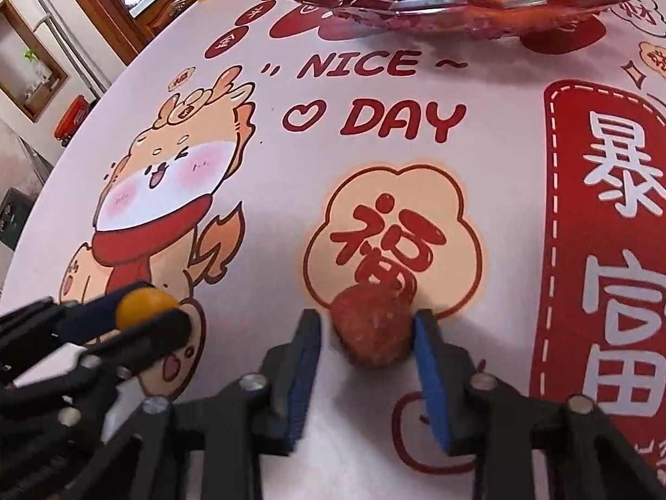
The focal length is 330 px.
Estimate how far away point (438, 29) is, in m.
0.154
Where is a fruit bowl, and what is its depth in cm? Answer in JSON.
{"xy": [460, 17], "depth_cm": 12.6}
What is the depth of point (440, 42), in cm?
20.9
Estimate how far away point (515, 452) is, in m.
0.052
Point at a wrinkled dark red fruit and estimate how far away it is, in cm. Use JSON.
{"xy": [369, 317], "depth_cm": 10.7}
